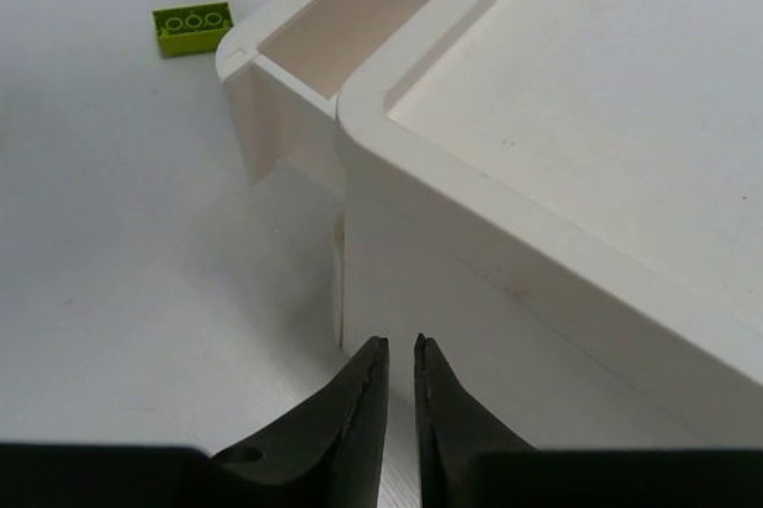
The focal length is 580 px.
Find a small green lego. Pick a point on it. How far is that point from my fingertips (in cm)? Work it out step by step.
Where the fingertips would meet: at (401, 351), depth ≈ 14.9 cm
Small green lego: at (185, 30), depth ≈ 49.2 cm
Ahead = object depth - fingertip depth = 49.2 - 14.9 = 34.3 cm
Right of the fingertips ≈ -20.1 cm
Down from the fingertips ≈ -23.9 cm
Total distance = √(ahead² + right² + down²) = √(34.3² + (-20.1)² + (-23.9)²) = 46.4 cm
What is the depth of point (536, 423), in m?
0.280
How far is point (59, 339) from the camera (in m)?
0.390
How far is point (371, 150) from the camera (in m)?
0.185
